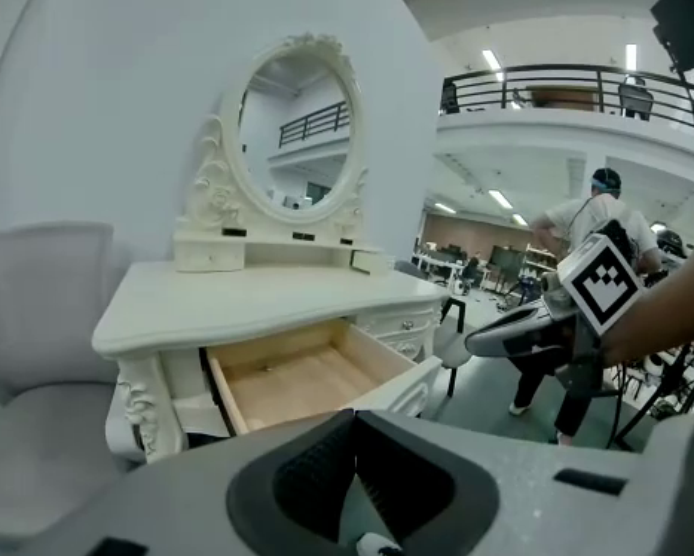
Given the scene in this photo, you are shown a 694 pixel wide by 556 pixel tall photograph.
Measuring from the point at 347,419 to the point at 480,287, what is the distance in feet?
20.762

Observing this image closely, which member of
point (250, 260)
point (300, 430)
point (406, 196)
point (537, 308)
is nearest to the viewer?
point (300, 430)

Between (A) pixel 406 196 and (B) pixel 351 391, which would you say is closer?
(B) pixel 351 391

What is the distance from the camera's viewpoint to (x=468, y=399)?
1.269 m

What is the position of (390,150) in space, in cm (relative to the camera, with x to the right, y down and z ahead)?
(19.6, -59.6, 97.5)

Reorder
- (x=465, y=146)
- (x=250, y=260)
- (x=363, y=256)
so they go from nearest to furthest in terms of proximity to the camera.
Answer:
(x=250, y=260)
(x=363, y=256)
(x=465, y=146)

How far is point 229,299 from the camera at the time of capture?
385mm

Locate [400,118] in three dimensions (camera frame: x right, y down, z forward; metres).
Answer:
(0.250, -0.775, 0.958)

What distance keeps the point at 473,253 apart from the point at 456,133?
3.571m

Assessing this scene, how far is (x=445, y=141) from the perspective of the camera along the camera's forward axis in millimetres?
2907

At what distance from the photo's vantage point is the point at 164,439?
25.9 centimetres

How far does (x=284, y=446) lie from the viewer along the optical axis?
6.5 cm

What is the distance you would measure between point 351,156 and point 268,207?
409 millimetres

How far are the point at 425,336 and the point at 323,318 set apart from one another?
1.584 ft

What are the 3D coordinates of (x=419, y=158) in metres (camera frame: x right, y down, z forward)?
(0.391, -0.661, 1.133)

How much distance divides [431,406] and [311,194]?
130.8cm

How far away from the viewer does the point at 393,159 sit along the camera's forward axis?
3.282 ft

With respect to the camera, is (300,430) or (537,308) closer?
(300,430)

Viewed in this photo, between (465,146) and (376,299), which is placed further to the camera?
(465,146)

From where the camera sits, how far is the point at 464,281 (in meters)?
5.681

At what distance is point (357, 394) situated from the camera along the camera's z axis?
38.7cm

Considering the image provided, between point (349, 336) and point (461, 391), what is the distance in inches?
52.24

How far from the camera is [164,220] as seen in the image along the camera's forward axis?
0.524 m
